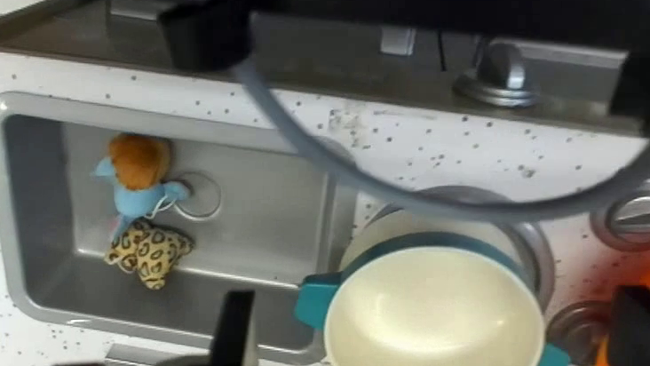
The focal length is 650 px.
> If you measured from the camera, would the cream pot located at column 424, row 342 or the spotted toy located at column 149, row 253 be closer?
Pretty sure it's the cream pot.
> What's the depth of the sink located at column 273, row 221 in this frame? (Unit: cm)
It's about 50.9 cm away.
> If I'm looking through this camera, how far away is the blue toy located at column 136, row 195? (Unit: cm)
49.1 cm from the camera.
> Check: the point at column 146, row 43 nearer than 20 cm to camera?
no
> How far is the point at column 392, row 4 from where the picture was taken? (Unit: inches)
5.6 in, roughly.
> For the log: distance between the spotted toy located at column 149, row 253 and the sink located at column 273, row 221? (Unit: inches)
About 3.9 in.
